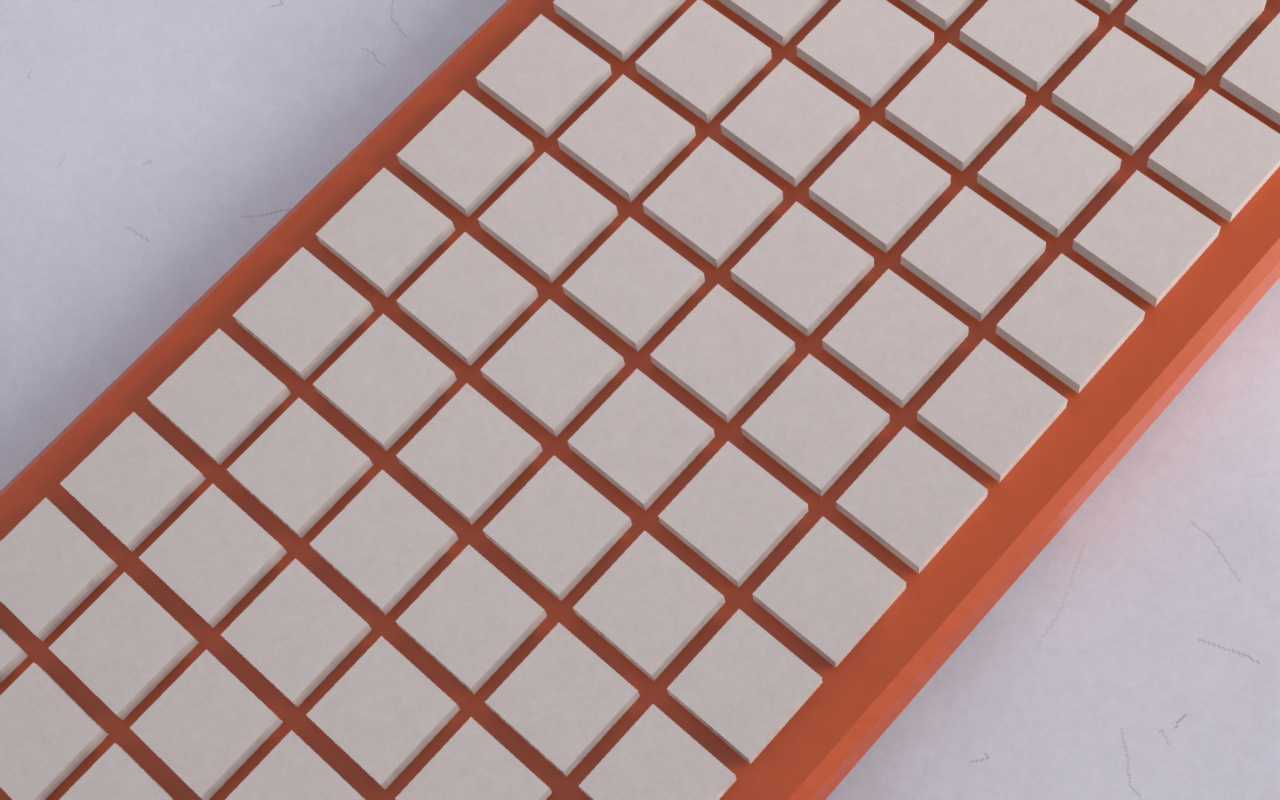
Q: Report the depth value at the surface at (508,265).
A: Depth: 13.5 inches.
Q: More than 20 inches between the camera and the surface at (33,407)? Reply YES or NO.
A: NO.
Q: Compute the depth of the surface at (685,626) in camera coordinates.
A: I'd say 12.3 inches.
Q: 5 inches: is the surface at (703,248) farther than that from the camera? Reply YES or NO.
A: YES.
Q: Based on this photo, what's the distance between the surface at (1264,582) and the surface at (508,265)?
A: About 5.0 inches, straight-line.
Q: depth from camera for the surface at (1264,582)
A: About 12.7 inches from the camera.
